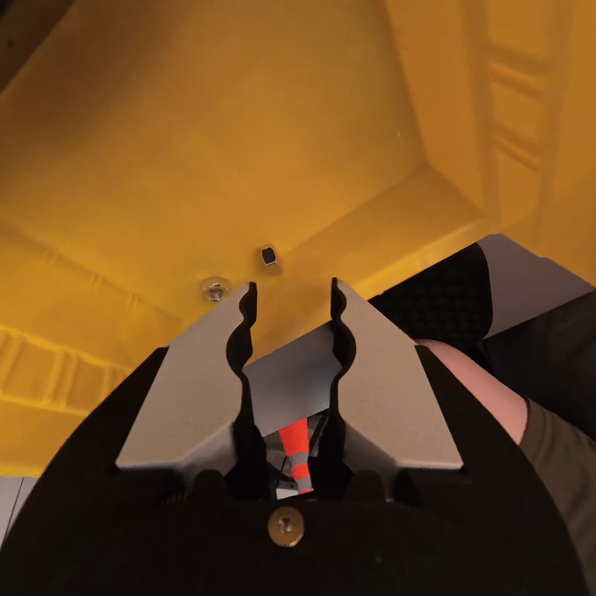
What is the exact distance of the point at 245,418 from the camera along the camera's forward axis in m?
0.074

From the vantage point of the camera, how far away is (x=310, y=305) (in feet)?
0.552

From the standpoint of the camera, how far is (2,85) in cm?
11.1

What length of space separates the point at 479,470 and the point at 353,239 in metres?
0.129

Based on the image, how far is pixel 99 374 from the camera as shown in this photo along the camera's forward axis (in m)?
0.152

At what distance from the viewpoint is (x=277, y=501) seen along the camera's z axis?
52 mm

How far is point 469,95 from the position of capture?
4.16 inches

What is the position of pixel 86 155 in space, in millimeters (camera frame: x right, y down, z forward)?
(-89, -59, 132)

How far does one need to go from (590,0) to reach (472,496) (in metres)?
0.095

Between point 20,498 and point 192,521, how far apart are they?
8.780 feet

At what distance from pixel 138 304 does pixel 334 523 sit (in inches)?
7.08

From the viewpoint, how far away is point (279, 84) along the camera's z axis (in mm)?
129

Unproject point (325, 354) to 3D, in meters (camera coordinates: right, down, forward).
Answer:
(0.028, 0.057, 0.300)

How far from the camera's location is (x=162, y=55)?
11.5 cm

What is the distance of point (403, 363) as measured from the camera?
0.087 m

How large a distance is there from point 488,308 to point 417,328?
0.207 ft

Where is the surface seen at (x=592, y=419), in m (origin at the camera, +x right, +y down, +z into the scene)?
(0.263, 0.110, 0.272)
